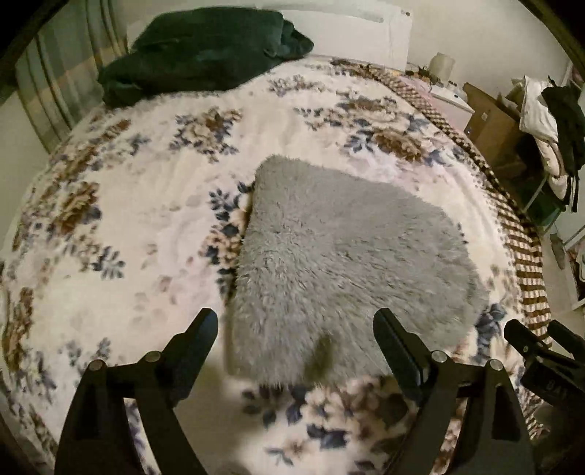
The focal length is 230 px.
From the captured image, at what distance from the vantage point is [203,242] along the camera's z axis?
291 mm

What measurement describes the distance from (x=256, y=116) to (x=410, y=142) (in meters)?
0.37

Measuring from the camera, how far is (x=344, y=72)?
0.69 metres

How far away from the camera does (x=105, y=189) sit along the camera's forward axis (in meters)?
0.34

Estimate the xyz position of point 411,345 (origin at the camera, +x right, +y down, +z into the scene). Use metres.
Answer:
(0.052, 0.043, 0.082)

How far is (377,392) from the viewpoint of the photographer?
0.674 ft

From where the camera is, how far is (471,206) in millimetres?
343

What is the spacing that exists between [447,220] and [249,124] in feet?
1.40

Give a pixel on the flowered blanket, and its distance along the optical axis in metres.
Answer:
[146, 226], 0.299 metres

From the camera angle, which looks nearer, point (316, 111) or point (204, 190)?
point (204, 190)

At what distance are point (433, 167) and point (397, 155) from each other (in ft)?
0.29

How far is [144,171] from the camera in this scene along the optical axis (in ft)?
1.18

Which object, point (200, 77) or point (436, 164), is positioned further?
point (200, 77)

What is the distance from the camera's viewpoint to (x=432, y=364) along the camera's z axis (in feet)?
0.22

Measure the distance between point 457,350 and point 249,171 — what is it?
1.398 ft

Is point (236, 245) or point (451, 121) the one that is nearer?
point (236, 245)

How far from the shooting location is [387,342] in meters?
0.10

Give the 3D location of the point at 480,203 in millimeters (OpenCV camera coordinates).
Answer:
(400, -96, 349)
